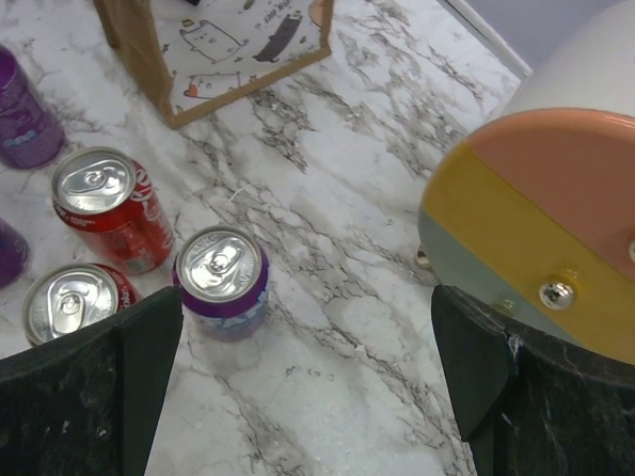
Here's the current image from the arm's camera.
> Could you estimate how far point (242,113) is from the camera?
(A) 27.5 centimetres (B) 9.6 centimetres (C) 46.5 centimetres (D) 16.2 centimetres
C
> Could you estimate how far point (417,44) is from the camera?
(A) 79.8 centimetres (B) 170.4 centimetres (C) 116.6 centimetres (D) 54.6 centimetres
D
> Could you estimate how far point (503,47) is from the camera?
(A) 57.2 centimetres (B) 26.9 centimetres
A
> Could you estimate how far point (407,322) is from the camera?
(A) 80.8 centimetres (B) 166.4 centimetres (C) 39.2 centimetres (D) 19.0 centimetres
C
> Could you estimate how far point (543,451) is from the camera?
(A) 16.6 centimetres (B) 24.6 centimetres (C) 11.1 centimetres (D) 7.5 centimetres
D
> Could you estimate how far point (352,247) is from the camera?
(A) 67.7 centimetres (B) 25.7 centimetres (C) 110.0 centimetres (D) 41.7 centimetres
D
